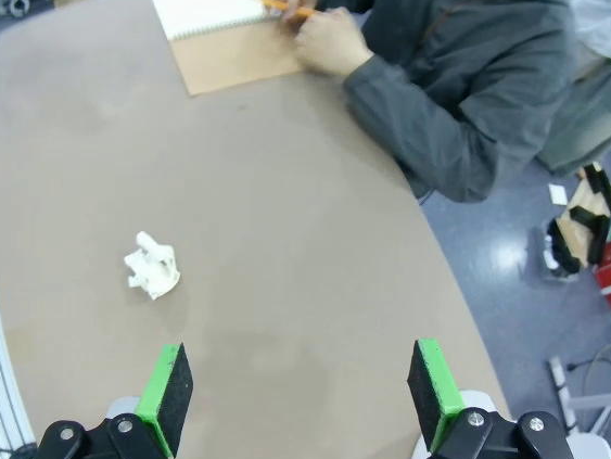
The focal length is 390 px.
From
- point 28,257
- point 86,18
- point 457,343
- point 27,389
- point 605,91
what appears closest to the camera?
point 27,389

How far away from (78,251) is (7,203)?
0.14 m

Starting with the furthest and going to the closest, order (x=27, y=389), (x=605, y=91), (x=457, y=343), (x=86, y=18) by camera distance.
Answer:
(x=605, y=91), (x=86, y=18), (x=457, y=343), (x=27, y=389)

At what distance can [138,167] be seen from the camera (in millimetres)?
491

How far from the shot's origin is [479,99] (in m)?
0.50

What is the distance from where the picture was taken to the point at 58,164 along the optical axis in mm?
468

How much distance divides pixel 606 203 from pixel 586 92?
836 millimetres

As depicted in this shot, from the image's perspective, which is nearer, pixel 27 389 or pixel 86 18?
pixel 27 389

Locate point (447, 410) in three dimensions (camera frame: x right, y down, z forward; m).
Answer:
(0.038, 0.048, 0.093)

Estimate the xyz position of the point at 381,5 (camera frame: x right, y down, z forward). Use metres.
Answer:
(0.134, -0.398, 0.615)

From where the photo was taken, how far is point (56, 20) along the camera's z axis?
1.824 feet

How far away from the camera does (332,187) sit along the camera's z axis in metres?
0.54

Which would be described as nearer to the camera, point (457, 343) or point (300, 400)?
point (300, 400)

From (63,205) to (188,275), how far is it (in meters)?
0.20

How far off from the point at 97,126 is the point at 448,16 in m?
0.53

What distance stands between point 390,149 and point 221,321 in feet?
1.09

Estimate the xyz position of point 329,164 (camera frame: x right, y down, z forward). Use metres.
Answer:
(0.033, -0.092, 0.550)

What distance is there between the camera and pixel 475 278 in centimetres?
157.2

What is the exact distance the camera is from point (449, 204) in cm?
167.1

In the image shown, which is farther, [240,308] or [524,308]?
[524,308]

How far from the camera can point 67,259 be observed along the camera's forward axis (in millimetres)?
429

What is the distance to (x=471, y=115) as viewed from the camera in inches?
19.96

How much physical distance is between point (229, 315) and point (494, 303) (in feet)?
4.73
